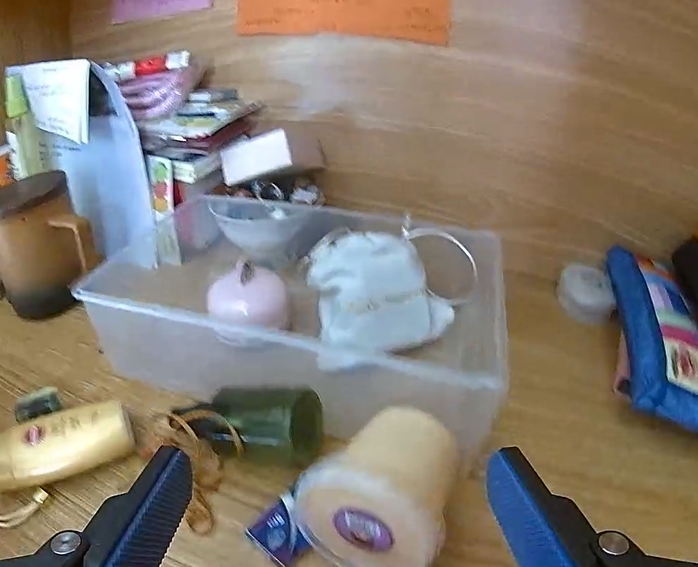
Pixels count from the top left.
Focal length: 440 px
pink round case visible:
yes
extra camera distance the blue pencil case at pixel x=676, y=351 compared to the point at x=132, y=504:
162 mm
depth order the green jar at pixel x=272, y=426 vs the point at x=605, y=413 - farther:
the point at x=605, y=413
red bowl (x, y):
red bowl not visible
Euclidean the point at x=368, y=523–the white drawstring pouch at pixel x=376, y=288:
158 mm
